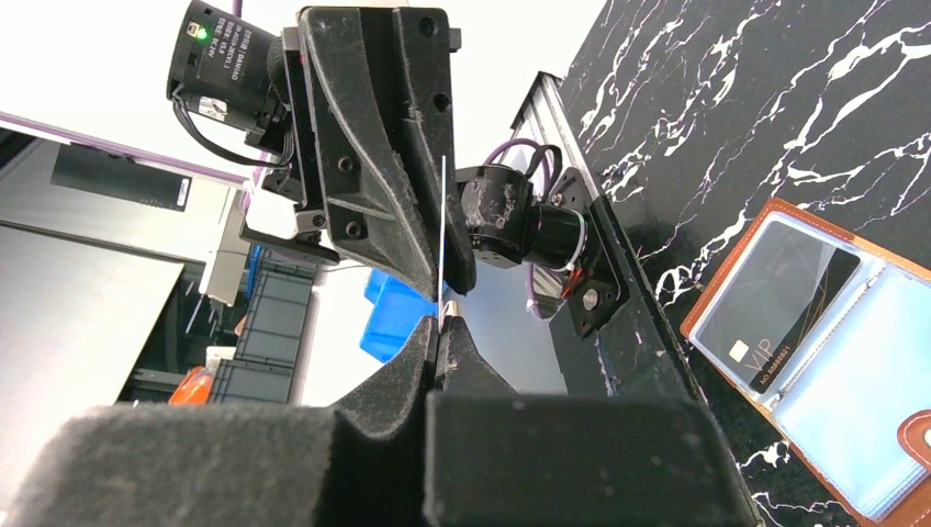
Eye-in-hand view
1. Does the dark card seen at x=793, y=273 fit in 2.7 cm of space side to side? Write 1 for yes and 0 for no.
0
